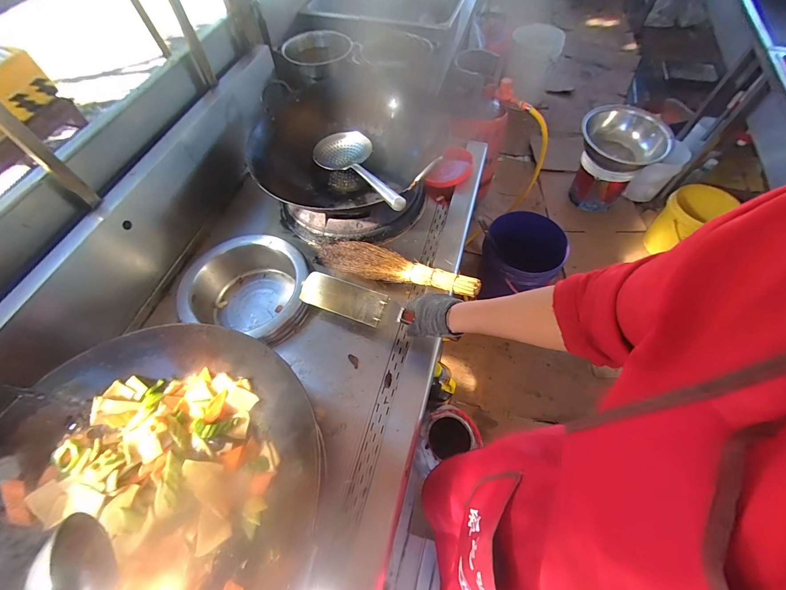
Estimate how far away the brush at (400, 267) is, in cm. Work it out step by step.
Edges: (320, 248), (480, 290)
Physical span across the view ~ 38.7 cm
Apparent span = sqrt((480 - 320)**2 + (290 - 248)**2) = 165 px
Focal length ~ 340 px
Distance = focal length * physical span / apparent span = 340 * 38.7 / 165 = 79.7 cm
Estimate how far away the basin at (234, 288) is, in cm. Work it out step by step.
Edges: (175, 307), (307, 308)
Physical span across the view ~ 32.6 cm
Apparent span = sqrt((307 - 175)**2 + (308 - 307)**2) = 132 px
Distance = focal length * physical span / apparent span = 340 * 32.6 / 132 = 84.0 cm
